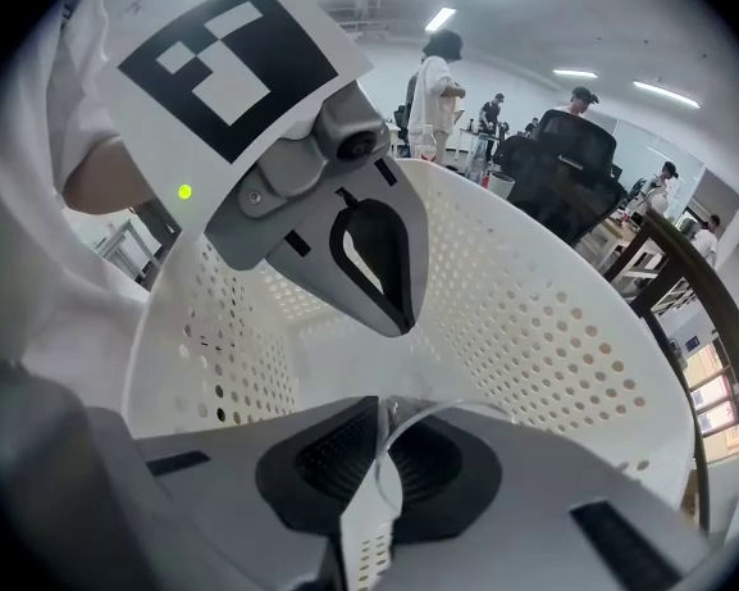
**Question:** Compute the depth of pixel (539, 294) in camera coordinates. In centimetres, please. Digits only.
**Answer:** 11.7

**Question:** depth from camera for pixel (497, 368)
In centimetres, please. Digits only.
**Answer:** 17.4

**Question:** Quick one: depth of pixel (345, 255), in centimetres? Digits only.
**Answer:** 11.8

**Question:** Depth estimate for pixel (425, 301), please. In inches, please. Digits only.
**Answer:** 11.2

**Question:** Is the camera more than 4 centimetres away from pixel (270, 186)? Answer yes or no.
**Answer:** Yes.

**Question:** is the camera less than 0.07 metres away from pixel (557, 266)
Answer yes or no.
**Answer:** No.

